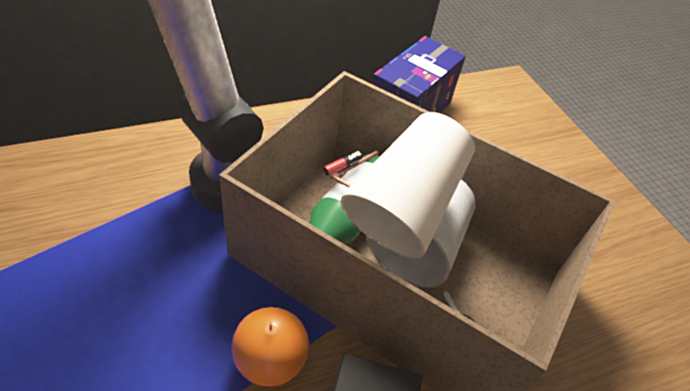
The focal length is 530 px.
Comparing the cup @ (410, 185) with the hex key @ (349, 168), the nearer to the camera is the cup.
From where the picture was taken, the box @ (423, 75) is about 26.2 in away.
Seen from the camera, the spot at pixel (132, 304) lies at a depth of 19.7 in.
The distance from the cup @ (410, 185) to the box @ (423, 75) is 11.3 in.
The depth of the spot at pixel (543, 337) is 16.9 in.
